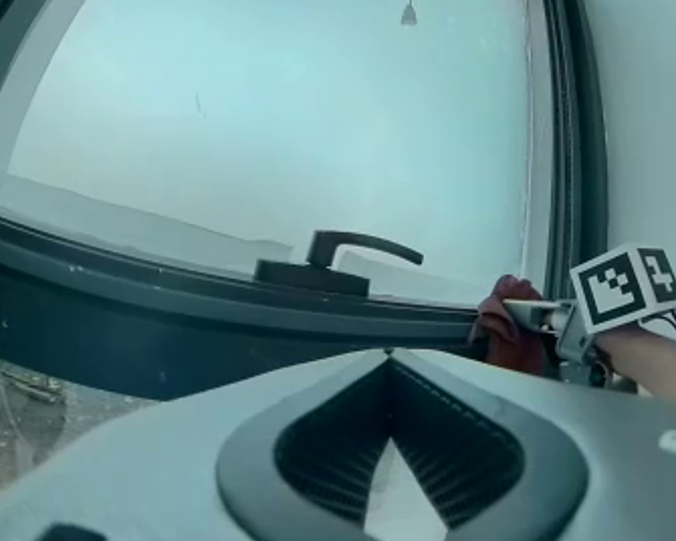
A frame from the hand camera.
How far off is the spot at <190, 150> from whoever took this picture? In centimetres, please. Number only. 28.1
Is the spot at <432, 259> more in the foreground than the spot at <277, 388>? No.
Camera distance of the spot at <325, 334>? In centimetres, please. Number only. 27.8
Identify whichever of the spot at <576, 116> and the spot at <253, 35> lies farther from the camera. spot at <576, 116>
